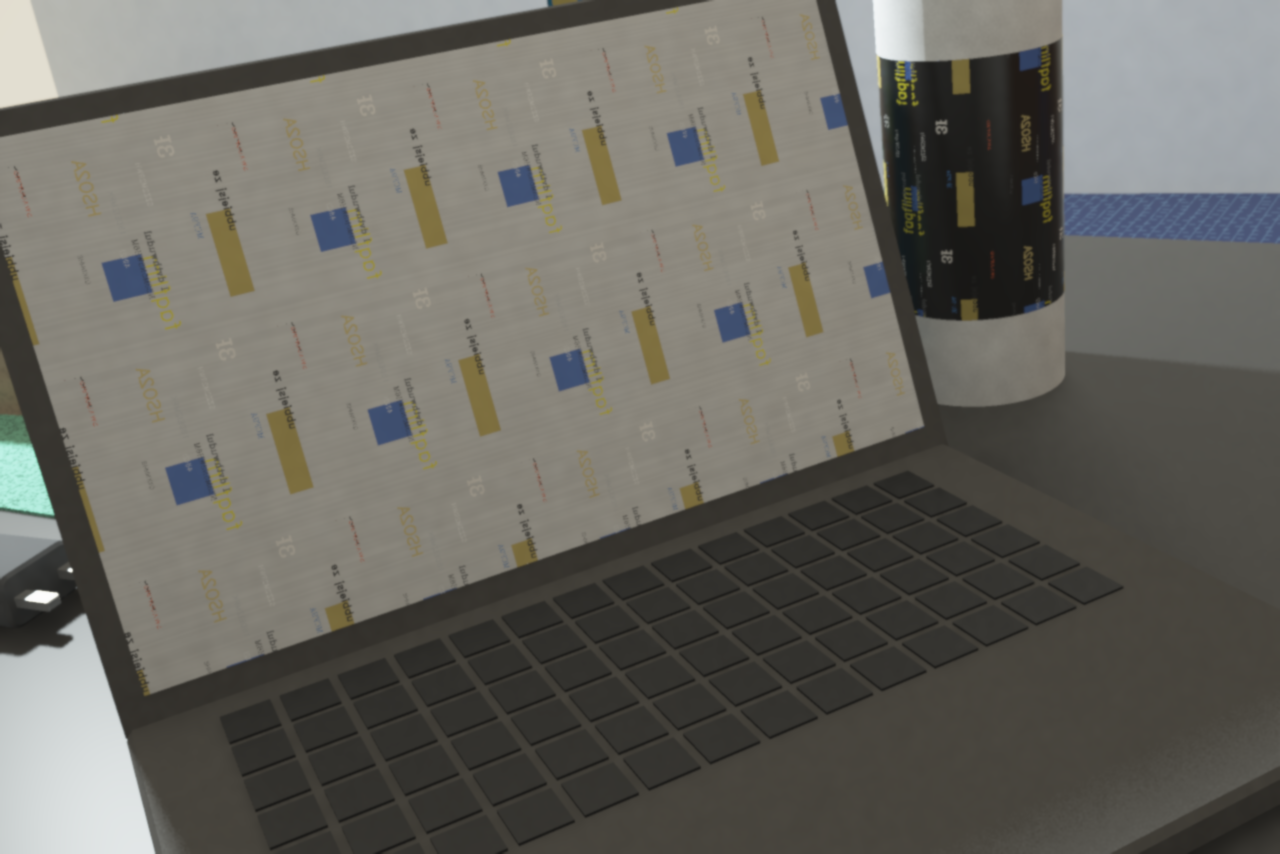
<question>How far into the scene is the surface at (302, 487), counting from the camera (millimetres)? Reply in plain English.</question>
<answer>Along the camera's viewing axis, the surface at (302, 487) is 448 millimetres out.</answer>
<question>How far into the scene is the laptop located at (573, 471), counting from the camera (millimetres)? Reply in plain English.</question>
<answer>Along the camera's viewing axis, the laptop located at (573, 471) is 484 millimetres out.</answer>
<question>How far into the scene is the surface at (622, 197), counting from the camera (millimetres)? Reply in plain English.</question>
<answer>Along the camera's viewing axis, the surface at (622, 197) is 492 millimetres out.</answer>
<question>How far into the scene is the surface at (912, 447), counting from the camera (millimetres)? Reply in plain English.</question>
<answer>Along the camera's viewing axis, the surface at (912, 447) is 537 millimetres out.</answer>
